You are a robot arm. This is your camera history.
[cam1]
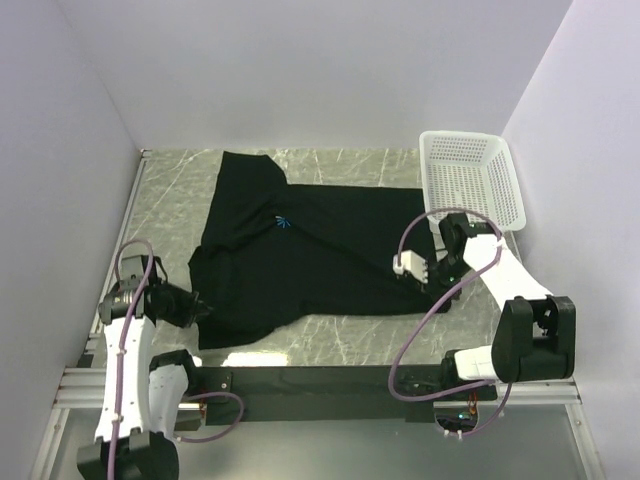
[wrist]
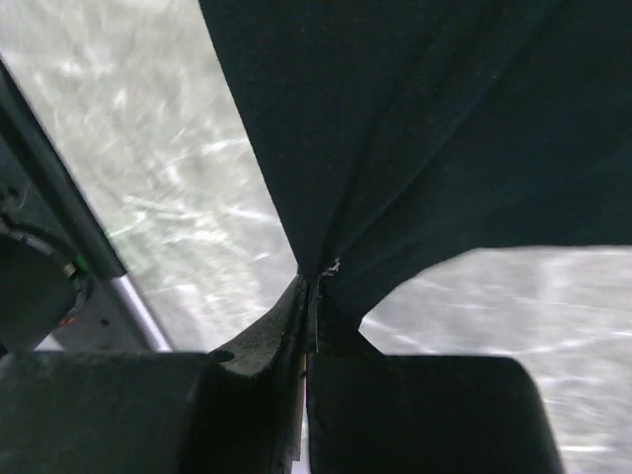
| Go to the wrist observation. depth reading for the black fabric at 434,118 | 16.3 centimetres. |
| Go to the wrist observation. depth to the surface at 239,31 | 15.1 centimetres. |
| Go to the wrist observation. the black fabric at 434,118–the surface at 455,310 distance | 11.5 centimetres. |
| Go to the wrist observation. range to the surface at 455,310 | 22.5 centimetres. |
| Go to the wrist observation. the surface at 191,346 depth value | 28.1 centimetres. |
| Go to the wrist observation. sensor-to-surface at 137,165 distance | 19.6 centimetres. |
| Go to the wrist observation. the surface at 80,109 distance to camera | 18.2 centimetres. |
